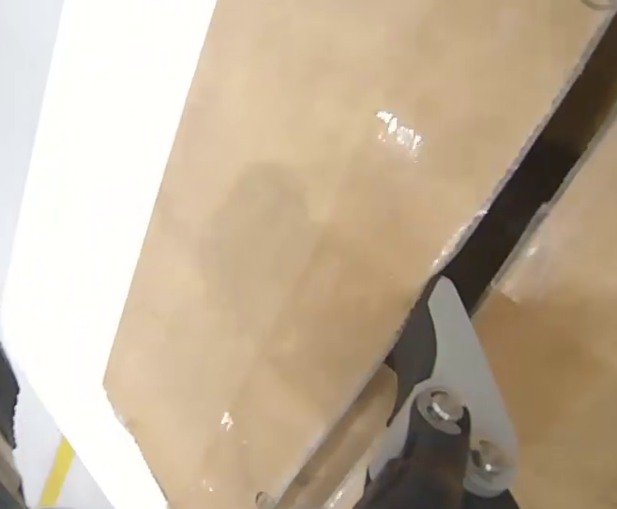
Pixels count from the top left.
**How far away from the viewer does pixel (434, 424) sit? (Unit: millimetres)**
~86 mm

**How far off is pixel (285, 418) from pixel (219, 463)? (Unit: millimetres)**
~47 mm

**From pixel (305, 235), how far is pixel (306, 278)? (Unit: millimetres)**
~14 mm

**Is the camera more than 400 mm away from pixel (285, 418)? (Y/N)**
N

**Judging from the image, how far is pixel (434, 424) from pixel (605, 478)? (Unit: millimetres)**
~75 mm

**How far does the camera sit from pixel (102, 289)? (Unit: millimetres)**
~479 mm

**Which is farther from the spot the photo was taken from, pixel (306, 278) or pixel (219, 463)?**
pixel (219, 463)

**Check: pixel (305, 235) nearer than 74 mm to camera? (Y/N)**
N

